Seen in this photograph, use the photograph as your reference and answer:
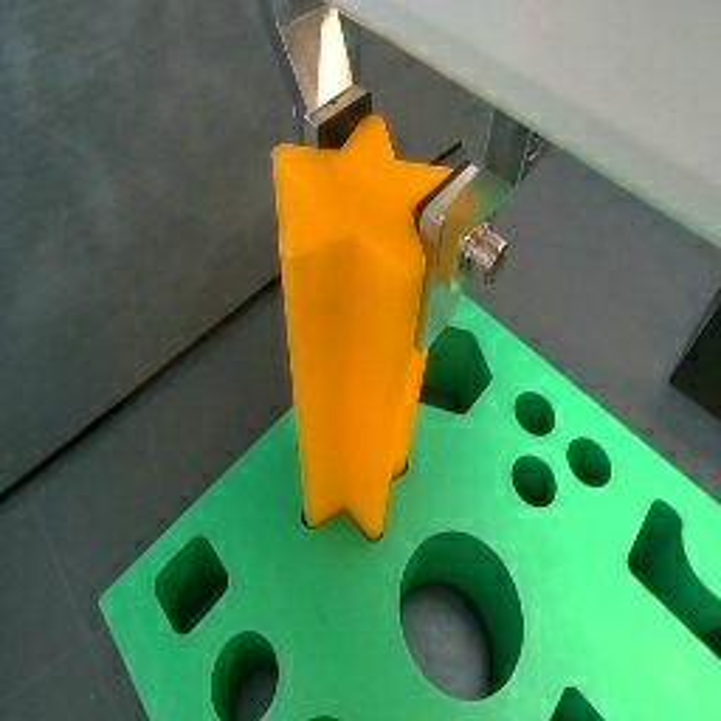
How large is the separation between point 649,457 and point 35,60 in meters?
0.388

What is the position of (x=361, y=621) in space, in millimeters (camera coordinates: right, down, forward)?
(4, 81, 184)

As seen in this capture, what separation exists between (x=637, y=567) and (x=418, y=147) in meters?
0.335

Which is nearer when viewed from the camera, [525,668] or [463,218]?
[463,218]

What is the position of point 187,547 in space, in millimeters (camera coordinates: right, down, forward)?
(-76, 63, 202)

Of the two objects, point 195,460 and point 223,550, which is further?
point 195,460

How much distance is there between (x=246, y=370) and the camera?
313mm

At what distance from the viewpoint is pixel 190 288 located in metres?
0.314

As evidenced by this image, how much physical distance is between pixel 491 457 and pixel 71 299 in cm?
26.1

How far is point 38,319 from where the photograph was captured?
0.876 feet

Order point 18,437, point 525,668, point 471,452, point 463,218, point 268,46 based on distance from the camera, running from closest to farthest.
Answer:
point 463,218, point 525,668, point 471,452, point 18,437, point 268,46

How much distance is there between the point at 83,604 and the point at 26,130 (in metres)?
0.211

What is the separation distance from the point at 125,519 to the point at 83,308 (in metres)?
0.105

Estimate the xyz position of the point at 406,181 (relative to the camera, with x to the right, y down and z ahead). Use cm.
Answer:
(1.6, -3.9, 12.6)

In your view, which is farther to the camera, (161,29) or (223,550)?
(161,29)

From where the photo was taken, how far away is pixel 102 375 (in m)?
0.286

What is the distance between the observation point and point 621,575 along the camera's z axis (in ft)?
0.636

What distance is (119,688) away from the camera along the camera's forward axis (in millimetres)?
215

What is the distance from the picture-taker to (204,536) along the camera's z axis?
202mm

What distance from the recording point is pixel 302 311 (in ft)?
0.415

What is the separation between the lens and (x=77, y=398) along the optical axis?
27.9 cm

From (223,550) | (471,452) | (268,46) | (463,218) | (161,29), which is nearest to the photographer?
(463,218)

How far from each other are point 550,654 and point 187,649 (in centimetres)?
14.8
